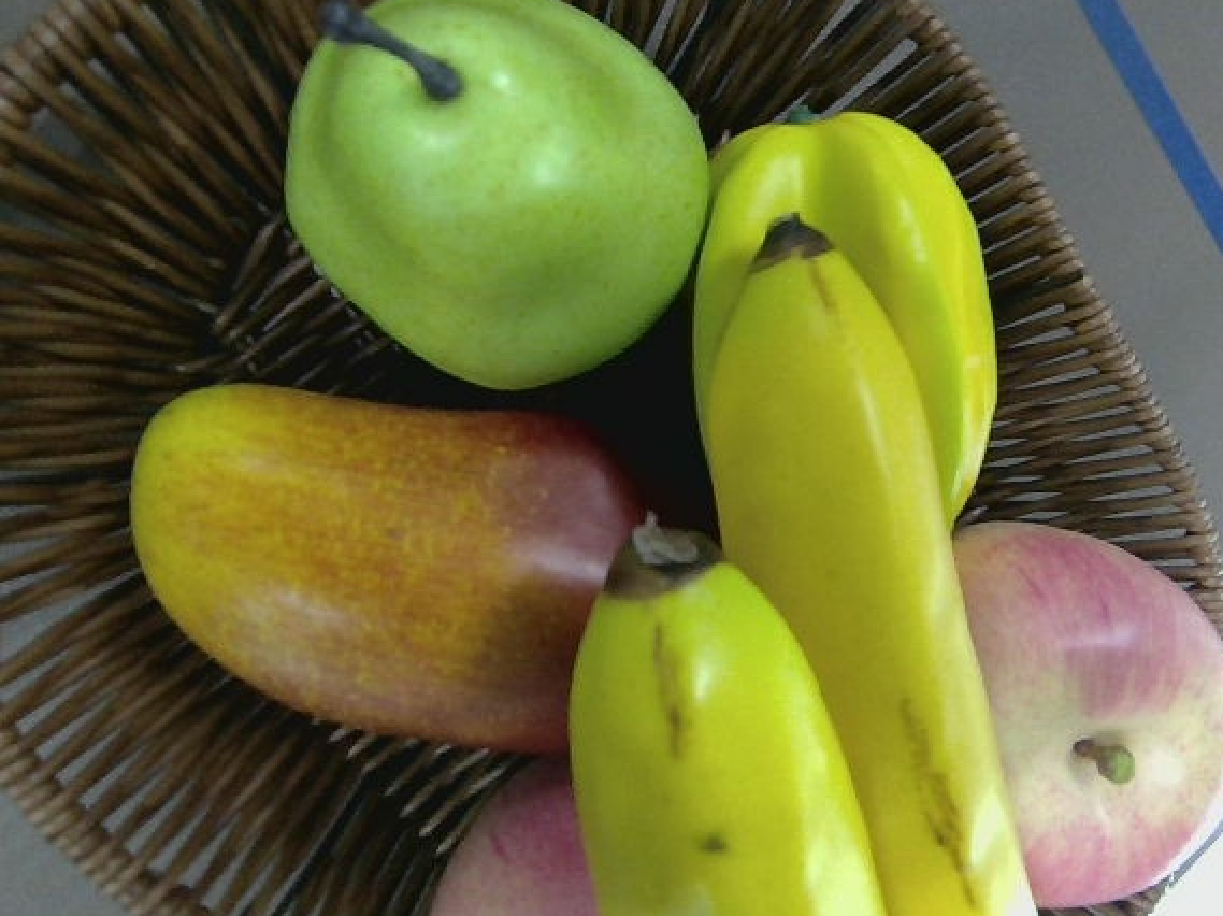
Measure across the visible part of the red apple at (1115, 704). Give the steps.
Actual size ≈ 7.3 cm
Edge pixels: (1075, 534), (1157, 881)
Apparent size = √((1157 - 1075)² + (881 - 534)²) = 357 px
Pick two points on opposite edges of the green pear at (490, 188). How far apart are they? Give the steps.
Actual size ≈ 6.5 cm
Edge pixels: (429, 361), (557, 1)
Apparent size = √((557 - 429)² + (361 - 1)²) = 382 px
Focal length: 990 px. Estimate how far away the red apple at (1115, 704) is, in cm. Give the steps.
Depth = focal length · actual size / apparent size = 990 · 7.3 / 357 = 20.2 cm
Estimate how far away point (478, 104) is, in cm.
13.5
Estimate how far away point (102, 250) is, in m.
0.18
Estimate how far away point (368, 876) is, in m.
0.21
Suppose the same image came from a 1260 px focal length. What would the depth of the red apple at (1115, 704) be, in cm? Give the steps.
Depth = focal length · actual size / apparent size = 1260 · 7.3 / 357 = 25.8 cm
